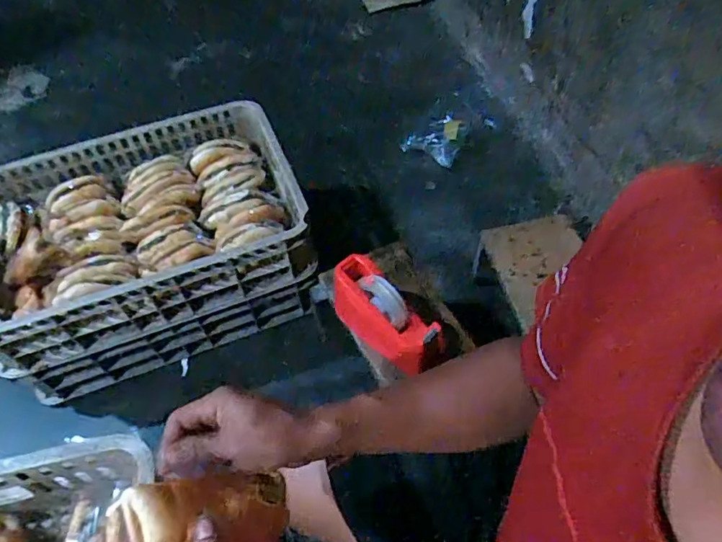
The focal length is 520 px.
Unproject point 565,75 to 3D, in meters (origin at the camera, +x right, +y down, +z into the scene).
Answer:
(0.453, -0.433, 1.142)

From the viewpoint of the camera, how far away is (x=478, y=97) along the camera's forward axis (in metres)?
1.243

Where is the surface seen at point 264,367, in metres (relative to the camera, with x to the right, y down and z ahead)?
(-0.214, 0.212, 1.139)

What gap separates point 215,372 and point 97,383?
225mm

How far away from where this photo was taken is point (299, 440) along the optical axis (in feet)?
1.381

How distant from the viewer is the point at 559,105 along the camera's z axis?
1195mm

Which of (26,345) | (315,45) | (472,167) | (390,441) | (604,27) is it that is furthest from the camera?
(472,167)

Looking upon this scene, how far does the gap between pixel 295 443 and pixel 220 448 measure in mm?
59

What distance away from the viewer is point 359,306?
796mm

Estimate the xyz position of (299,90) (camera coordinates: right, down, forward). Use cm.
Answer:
(-15.0, -43.8, 125.4)

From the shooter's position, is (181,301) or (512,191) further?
(512,191)

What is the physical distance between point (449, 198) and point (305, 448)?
3.425 ft

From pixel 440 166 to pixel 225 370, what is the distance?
721 millimetres

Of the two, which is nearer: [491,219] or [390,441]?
[390,441]

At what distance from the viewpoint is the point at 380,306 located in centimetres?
75.9

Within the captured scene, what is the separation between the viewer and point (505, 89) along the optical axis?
1269mm

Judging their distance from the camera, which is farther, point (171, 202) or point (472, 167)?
point (472, 167)

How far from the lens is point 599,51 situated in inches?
42.27

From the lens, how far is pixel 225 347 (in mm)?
1091

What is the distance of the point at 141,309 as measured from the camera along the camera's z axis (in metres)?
0.901

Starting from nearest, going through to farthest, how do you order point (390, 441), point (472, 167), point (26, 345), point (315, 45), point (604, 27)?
point (390, 441) → point (26, 345) → point (604, 27) → point (315, 45) → point (472, 167)

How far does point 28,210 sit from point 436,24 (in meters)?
1.052

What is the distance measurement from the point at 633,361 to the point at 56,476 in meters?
0.601
